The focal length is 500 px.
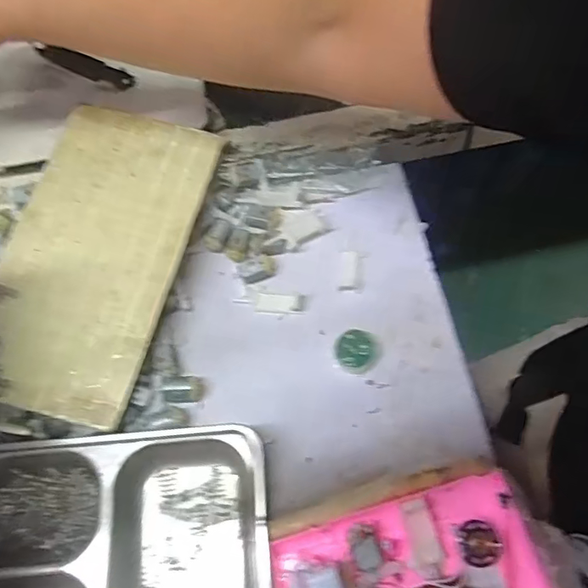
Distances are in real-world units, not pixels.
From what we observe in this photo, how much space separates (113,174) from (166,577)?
324mm

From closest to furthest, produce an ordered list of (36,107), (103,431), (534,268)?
(103,431), (36,107), (534,268)

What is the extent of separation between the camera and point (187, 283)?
44.6 centimetres

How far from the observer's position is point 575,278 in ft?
3.633

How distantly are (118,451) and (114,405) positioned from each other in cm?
3.3

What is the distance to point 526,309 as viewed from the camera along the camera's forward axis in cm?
113.7

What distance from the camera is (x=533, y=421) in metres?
0.442

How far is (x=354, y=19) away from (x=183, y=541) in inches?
14.14

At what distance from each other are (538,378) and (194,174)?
0.348 meters

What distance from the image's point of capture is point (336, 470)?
0.379m

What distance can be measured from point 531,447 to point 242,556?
26.8cm

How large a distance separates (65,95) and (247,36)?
11.68 inches

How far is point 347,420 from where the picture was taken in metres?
0.394

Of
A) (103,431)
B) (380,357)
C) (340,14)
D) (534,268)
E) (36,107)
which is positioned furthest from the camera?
(534,268)

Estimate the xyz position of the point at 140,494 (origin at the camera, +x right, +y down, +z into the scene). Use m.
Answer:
(-0.113, 0.148, 0.362)

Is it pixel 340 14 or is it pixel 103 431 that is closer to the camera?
pixel 340 14

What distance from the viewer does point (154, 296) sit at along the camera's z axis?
400 mm

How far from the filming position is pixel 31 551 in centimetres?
33.4

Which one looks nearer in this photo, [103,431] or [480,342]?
[103,431]

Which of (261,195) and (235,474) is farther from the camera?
(261,195)

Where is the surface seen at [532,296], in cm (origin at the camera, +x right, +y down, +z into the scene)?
(53.2, 0.7, 113.6)

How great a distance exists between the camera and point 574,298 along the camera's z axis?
1110 mm

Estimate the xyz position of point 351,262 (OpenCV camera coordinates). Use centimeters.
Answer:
(5.1, -2.7, 45.0)
